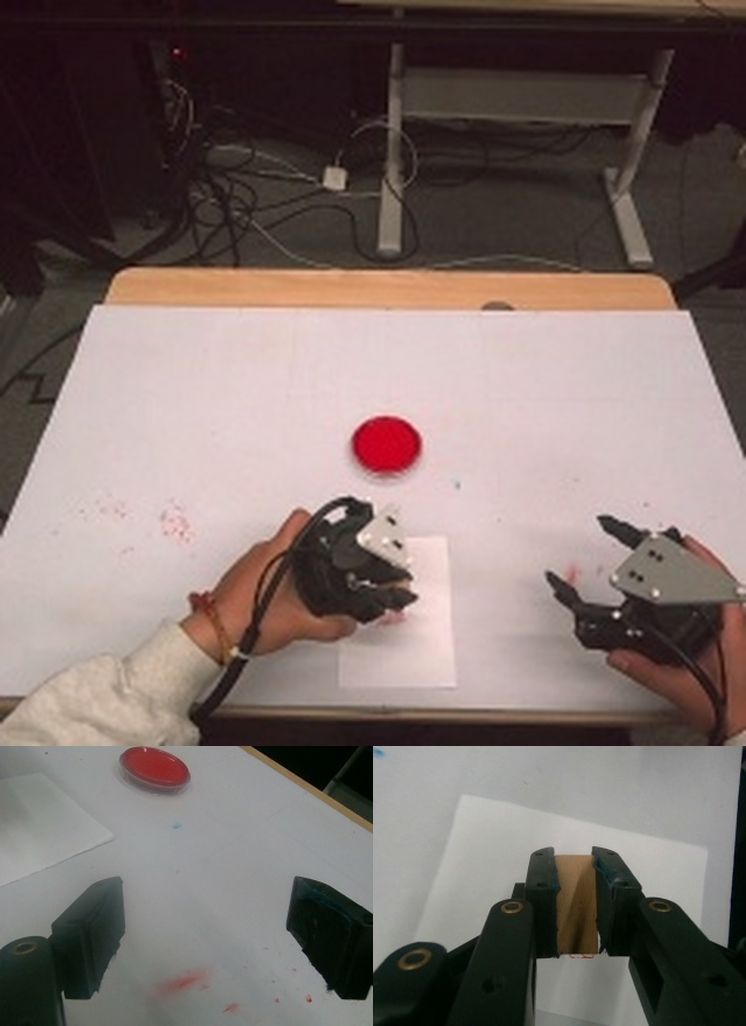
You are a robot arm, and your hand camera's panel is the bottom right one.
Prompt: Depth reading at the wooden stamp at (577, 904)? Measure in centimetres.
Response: around 10.0 cm

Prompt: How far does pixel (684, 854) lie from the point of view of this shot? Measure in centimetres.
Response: around 14.7 cm

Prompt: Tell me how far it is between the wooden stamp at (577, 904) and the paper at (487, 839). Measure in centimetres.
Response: around 7.5 cm

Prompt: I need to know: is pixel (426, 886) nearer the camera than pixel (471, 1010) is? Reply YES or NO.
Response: NO

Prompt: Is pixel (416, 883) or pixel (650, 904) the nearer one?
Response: pixel (650, 904)

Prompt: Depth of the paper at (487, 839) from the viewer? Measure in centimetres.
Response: around 14.5 cm

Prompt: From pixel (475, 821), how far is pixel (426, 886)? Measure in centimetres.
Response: around 4.6 cm

